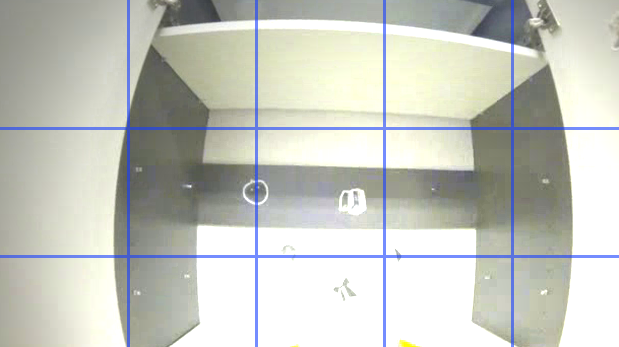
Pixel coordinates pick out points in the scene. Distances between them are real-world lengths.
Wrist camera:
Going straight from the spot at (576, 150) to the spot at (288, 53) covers 38 cm.
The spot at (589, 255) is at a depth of 24 cm.
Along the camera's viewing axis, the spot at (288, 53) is 39 cm out.
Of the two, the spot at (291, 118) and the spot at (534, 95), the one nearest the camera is the spot at (534, 95).
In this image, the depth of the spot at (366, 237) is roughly 55 cm.
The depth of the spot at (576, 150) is 28 cm.
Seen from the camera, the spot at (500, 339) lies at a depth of 41 cm.
